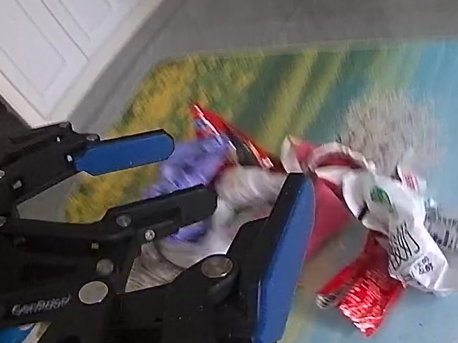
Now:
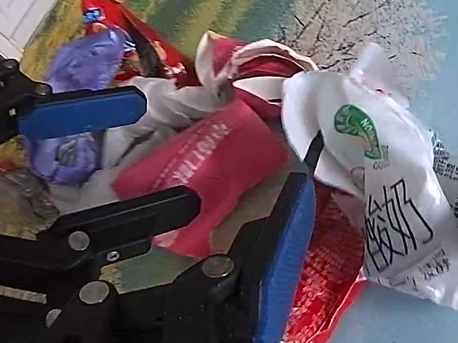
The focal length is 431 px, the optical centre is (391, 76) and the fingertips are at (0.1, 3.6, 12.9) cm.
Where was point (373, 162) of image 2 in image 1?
[391, 215]
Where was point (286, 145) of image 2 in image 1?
[348, 212]
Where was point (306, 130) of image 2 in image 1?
[357, 201]
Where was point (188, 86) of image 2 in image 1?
[277, 174]
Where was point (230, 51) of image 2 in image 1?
[308, 151]
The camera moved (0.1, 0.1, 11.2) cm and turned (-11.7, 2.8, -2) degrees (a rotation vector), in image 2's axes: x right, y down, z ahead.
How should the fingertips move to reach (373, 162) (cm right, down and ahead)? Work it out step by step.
Match in image 1: (391, 215)
Lens distortion: too large to triangulate
Depth by eye ≈ 12.2 cm
Right of the camera = (x - centre x) * depth / focal length = (373 - 391) * 12.2 / 431 = -0.5 cm
Down from the camera = (y - centre y) * depth / focal length = (162 - 76) * 12.2 / 431 = 2.4 cm
From the fingertips = (right, down, depth) - fingertips = (-0.5, 2.4, 12.2) - (0.1, 3.6, 12.9) = (-0.6, -1.2, -0.7) cm
If I closed now, would that point be between the fingertips? maybe
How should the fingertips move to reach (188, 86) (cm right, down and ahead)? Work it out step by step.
Match in image 1: (277, 174)
Lens distortion: too large to triangulate
Depth by eye ≈ 21.0 cm
Right of the camera ≈ -10.7 cm
Down from the camera ≈ 0.5 cm
From the fingertips = (right, down, depth) - fingertips = (-10.7, 0.5, 21.0) - (0.1, 3.6, 12.9) = (-10.8, -3.1, 8.1) cm
If I closed now, would that point be between the fingertips? no
